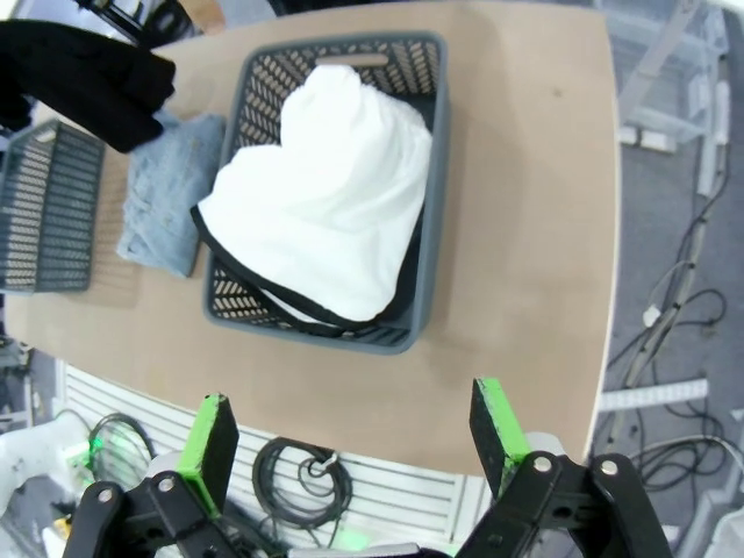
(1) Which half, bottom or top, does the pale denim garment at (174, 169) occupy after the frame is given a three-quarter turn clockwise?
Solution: Bottom.
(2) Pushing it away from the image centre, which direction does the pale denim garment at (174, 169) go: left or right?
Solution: Left.
